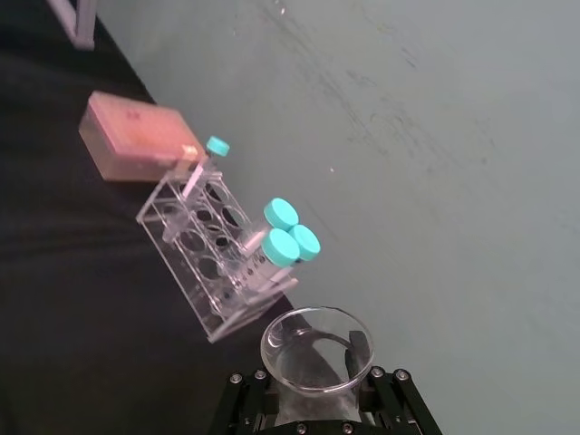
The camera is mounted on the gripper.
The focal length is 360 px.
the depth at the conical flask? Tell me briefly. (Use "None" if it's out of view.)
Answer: It's about 15.1 centimetres away.
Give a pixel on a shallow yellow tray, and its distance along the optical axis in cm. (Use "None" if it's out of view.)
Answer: None
